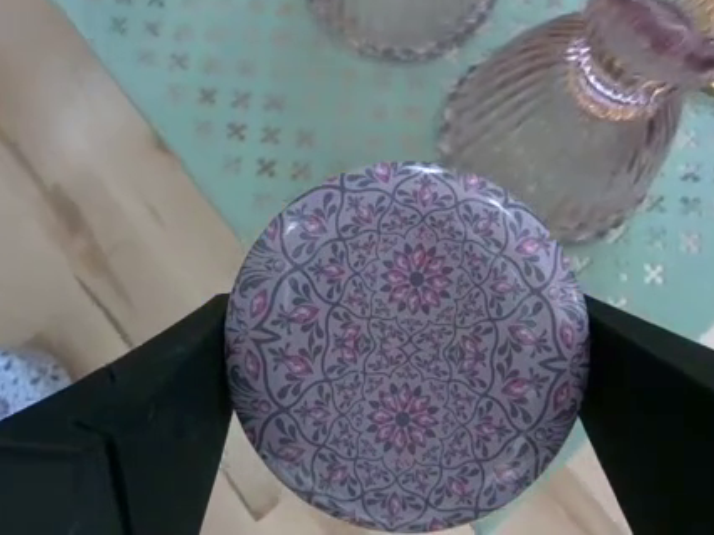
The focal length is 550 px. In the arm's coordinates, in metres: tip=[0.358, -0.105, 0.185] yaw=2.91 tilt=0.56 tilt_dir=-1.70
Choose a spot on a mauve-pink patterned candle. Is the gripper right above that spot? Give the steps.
Mauve-pink patterned candle: at (409, 342)
Where the gripper would land: (411, 323)
Offset right in the picture: about -0.001 m
Offset up in the picture: about -0.003 m
Picture right, in the arm's axes = (cos(yaw), sin(yaw)) = (cos(2.91), sin(2.91)) = (-0.973, 0.230)
Picture up, in the arm's axes = (-sin(yaw), cos(yaw)) = (-0.230, -0.973)
Move = offset right * picture right + offset up * picture up = -0.001 * (-0.973, 0.230) + (-0.003) * (-0.230, -0.973) = (0.002, 0.003) m
New position = tip + move = (0.358, -0.105) + (0.002, 0.003) = (0.360, -0.102) m
Distance to move = sqrt(0.002^2 + 0.003^2) = 0.004 m
Lined up (within 0.02 m)? 0.004 < 0.02, so yes
